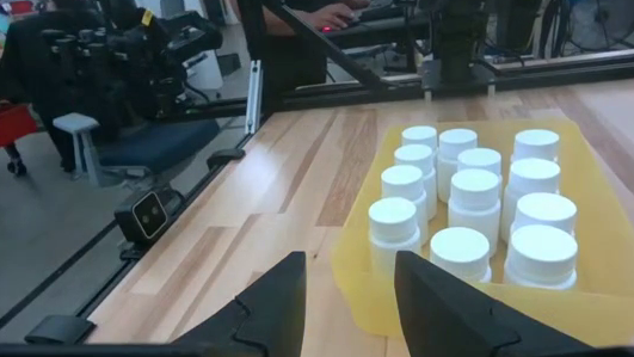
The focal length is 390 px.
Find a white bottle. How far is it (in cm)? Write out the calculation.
Location: (473, 203)
Endpoints: (449, 208), (500, 214)
Size in the image = √((500 − 449)² + (214 − 208)²) = 51 px
Real size ≈ 3.9 cm
Depth = focal length × real size / size in the image = 390 × 3.9 / 51 = 29.8 cm
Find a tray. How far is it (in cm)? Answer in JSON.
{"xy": [601, 312], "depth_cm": 20.9}
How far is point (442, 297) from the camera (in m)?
0.075
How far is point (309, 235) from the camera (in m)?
0.406
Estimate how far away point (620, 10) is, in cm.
328.3
